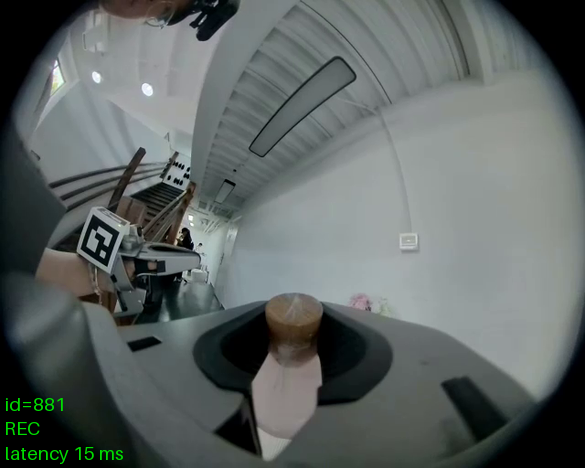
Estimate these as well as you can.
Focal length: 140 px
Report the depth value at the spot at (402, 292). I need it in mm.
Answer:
Around 529 millimeters.
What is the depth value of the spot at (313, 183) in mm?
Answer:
Approximately 1363 millimeters.
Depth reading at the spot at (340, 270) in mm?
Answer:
Depth: 847 millimeters.
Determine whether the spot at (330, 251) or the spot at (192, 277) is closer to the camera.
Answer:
the spot at (330, 251)
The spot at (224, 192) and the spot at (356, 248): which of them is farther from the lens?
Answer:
The spot at (224, 192), it's more distant.
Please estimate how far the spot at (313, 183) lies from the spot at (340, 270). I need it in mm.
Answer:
The distance is about 912 millimeters.
